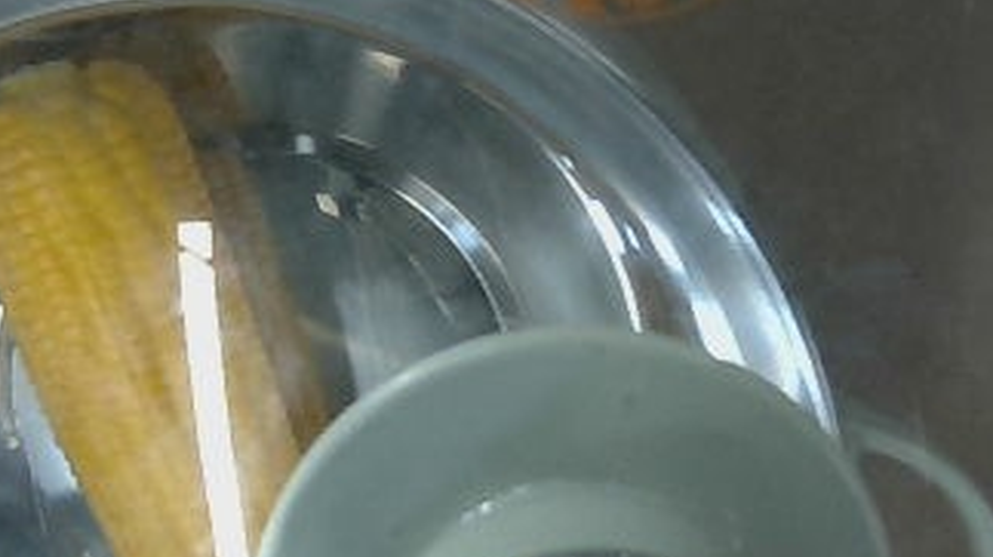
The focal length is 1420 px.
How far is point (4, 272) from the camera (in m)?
0.256
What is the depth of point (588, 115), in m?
0.240
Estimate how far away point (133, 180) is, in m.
0.258
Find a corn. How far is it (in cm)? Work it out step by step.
Position in the image: (99, 235)
Endpoints: (58, 440), (266, 346)
Apparent span = sqrt((266 - 58)**2 + (440 - 346)**2) = 228 px
Physical span ~ 4.2 cm
Distance = focal length * physical span / apparent span = 1420 * 4.2 / 228 = 26.2 cm
